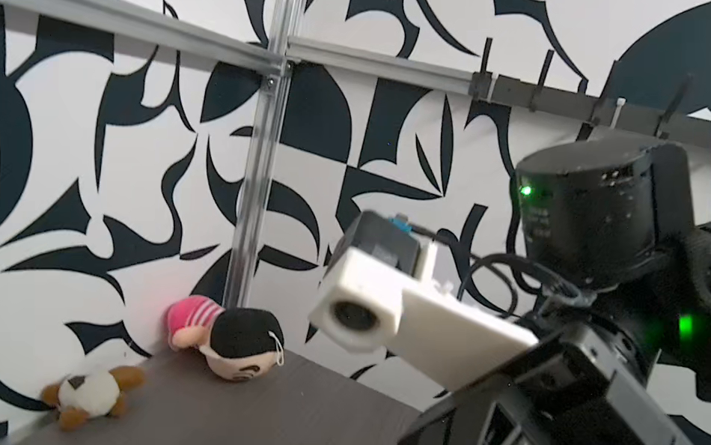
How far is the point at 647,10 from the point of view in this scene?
2.204 feet

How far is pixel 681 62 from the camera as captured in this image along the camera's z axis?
0.668 meters

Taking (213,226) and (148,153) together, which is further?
(213,226)

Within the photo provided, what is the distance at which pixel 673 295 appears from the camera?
0.258 meters

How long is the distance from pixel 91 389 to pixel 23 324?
0.099 m

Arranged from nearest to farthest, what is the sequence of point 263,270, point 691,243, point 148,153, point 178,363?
1. point 691,243
2. point 148,153
3. point 178,363
4. point 263,270

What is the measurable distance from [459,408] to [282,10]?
2.381 ft

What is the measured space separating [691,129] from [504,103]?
8.74 inches

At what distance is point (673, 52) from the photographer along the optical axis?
66.9 centimetres

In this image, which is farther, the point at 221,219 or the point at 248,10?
the point at 221,219

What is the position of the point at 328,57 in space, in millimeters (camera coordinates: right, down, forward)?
(-44, -239, 785)

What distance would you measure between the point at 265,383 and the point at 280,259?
0.763 ft

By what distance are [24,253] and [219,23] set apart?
1.231ft

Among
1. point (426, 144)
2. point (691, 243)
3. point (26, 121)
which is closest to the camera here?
point (691, 243)

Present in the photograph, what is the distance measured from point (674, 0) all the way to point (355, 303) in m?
0.668

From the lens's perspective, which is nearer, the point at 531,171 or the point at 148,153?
the point at 531,171

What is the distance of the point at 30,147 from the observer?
1.529 ft

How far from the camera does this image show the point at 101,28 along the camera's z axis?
464mm

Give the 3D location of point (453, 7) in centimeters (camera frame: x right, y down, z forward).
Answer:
(13.8, -28.9, 74.4)

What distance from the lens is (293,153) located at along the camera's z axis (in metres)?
0.848

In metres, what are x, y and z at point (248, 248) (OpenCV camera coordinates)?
(-0.191, 0.043, 0.878)

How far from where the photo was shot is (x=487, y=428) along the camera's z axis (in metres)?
0.181

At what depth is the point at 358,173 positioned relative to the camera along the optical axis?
0.817 m
